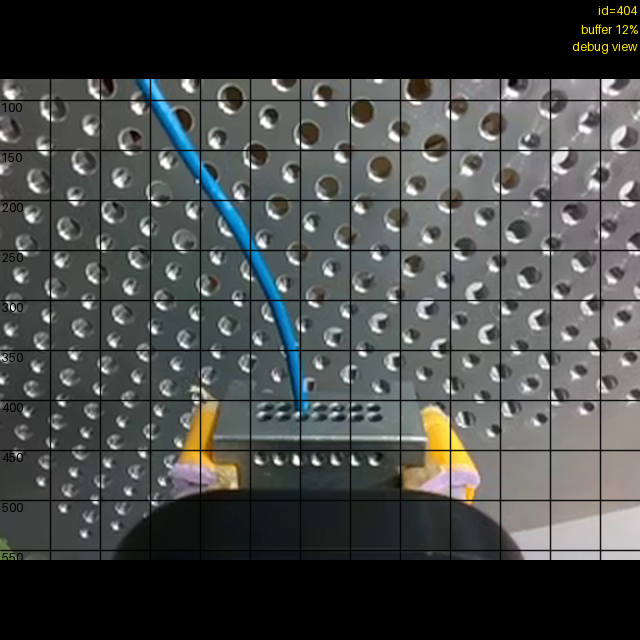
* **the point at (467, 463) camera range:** 12 cm
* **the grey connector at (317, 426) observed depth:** 11 cm
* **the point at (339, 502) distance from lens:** 8 cm
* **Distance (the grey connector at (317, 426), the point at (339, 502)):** 3 cm
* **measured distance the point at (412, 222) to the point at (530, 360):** 8 cm
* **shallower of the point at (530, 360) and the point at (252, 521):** The point at (252, 521)
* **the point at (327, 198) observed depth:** 22 cm
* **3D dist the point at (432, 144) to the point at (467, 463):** 13 cm
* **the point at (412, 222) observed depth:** 22 cm
